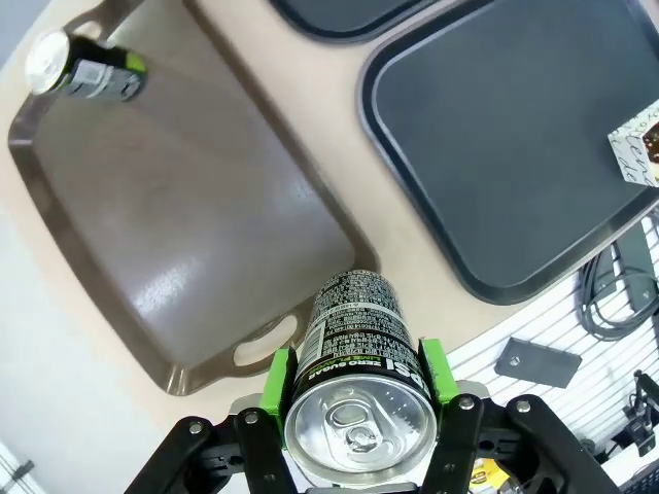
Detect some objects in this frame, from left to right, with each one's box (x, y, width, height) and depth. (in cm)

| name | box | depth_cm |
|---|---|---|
| dark gray tray | [360, 0, 299, 305] | 28.9 |
| black rectangular plate | [494, 338, 88, 50] | 49.8 |
| black cable | [578, 253, 81, 89] | 44.8 |
| black rectangular plate | [593, 246, 24, 51] | 44.4 |
| black rectangular plate | [615, 222, 42, 90] | 43.1 |

